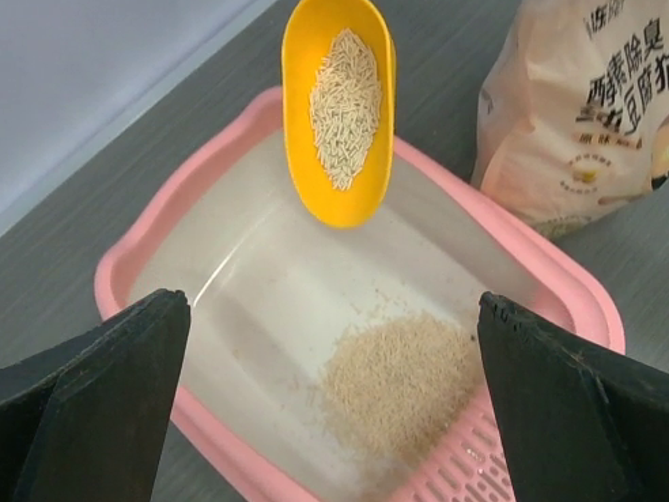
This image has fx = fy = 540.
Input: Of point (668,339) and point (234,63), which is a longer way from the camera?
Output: Point (234,63)
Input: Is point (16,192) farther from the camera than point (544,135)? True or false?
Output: True
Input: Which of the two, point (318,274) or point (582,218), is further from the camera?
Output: Point (318,274)
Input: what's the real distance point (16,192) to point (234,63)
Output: Around 28.6 cm
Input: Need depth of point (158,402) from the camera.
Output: Around 12.6 cm
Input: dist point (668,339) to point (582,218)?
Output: Around 13.4 cm
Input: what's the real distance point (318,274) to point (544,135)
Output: Around 24.4 cm
